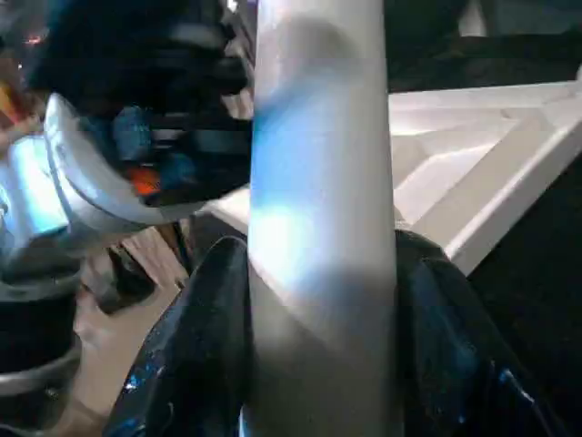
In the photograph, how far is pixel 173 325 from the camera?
0.216ft

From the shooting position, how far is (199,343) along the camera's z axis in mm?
61

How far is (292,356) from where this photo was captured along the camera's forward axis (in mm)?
79

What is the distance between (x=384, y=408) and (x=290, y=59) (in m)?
0.087

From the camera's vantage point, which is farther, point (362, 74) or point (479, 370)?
point (362, 74)

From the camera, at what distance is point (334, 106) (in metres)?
0.087

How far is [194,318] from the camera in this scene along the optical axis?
0.218ft

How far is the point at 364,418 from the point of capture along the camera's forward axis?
3.06 inches

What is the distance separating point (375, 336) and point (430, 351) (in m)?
0.013

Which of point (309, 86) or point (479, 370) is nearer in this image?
point (479, 370)

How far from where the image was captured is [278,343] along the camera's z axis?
0.264ft

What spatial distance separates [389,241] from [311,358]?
33mm

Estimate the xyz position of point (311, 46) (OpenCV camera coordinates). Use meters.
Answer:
(0.005, -0.045, 0.090)

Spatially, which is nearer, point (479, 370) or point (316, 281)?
point (479, 370)

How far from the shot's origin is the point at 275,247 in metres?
0.085

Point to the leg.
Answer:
[320, 183]

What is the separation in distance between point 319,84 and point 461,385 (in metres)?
0.072

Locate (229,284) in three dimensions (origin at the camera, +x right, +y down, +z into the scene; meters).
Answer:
(-0.013, 0.013, 0.077)
